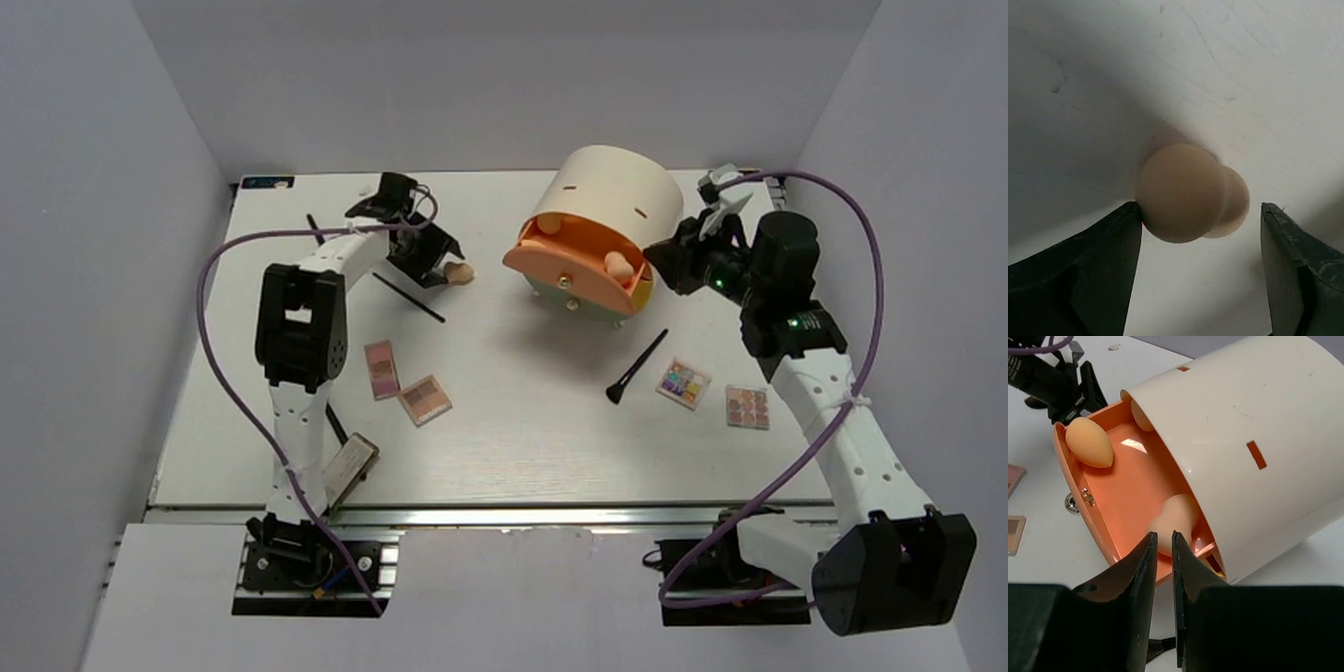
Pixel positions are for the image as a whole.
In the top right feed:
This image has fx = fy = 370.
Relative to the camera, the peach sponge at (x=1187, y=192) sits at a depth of 14 centimeters.
